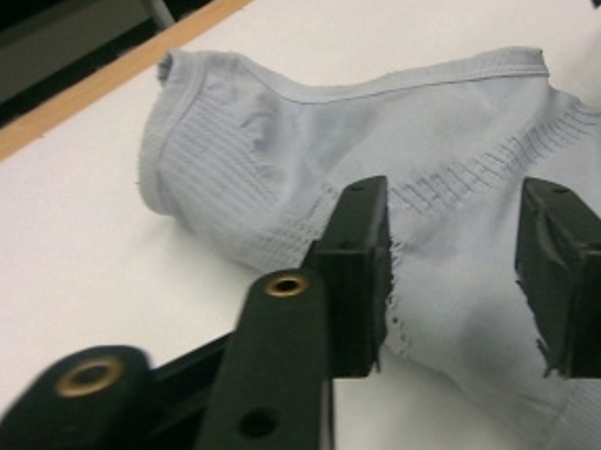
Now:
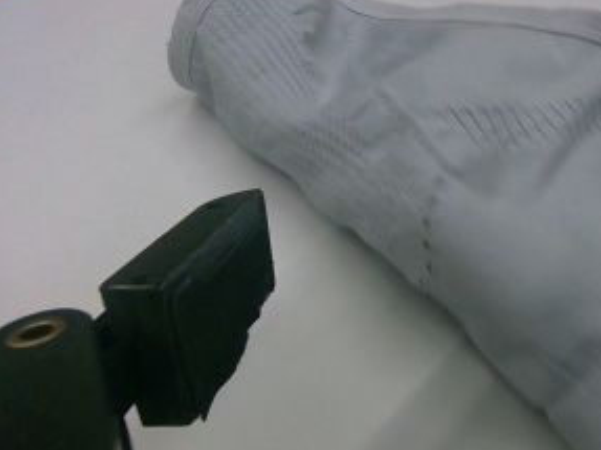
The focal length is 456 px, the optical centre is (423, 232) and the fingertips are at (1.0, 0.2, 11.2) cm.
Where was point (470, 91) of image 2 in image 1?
[406, 166]
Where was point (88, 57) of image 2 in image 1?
[77, 207]
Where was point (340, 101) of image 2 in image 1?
[295, 202]
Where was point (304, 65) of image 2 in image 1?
[260, 171]
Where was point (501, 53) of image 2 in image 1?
[431, 117]
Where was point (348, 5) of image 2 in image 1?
[292, 98]
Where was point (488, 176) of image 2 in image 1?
[441, 239]
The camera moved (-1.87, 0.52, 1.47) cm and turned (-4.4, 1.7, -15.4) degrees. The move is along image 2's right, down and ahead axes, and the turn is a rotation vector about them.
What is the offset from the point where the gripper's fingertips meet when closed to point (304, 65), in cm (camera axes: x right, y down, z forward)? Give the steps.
In image 1: (260, 171)
Lens distortion: small
Corrected for the turn = (260, 171) rotated by (4.4, -1.7, 15.4) degrees = (269, 90)
Shift in x = 269 − 304 = -35 px
Pixels from centre = 269 − 423 = -154 px
Depth = (focal length × move right − pixels from centre × move ahead) ÷ shift = (456 × (-1.87) − (-154) × 1.47) ÷ (-35) = (-852.72 − (-226.38)) ÷ (-35) = -626.34 ÷ (-35) = 17.9 cm
Right of the camera = (x − centre x) × depth ÷ focal length = (304 − 423) × 17.9 ÷ 456 = -4.7 cm
Down from the camera = (y − centre y) × depth ÷ focal length = (65 − 232) × 17.9 ÷ 456 = -6.6 cm
From the fingertips = (right, down, depth) − fingertips = (-4.7, -6.6, 17.9) − (1.0, 0.2, 11.2) = (-5.7, -6.8, 6.7) cm
Between the fingers? no
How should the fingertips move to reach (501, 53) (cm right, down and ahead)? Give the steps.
In image 1: (431, 117)
Lens distortion: small
Corrected for the turn = (431, 117) rotated by (4.4, -1.7, 15.4) degrees = (453, 84)
Shift in x = 453 − 501 = -48 px
Pixels from centre = 453 − 423 = 30 px
Depth = (focal length × move right − pixels from centre × move ahead) ÷ shift = (456 × (-1.87) − 30 × 1.47) ÷ (-48) = (-852.72 − 44.1) ÷ (-48) = -896.82 ÷ (-48) = 18.7 cm
Right of the camera = (x − centre x) × depth ÷ focal length = (501 − 423) × 18.7 ÷ 456 = 3.2 cm
Down from the camera = (y − centre y) × depth ÷ focal length = (53 − 232) × 18.7 ÷ 456 = -7.3 cm
From the fingertips = (right, down, depth) − fingertips = (3.2, -7.3, 18.7) − (1.0, 0.2, 11.2) = (2.2, -7.5, 7.5) cm
Between the fingers? no
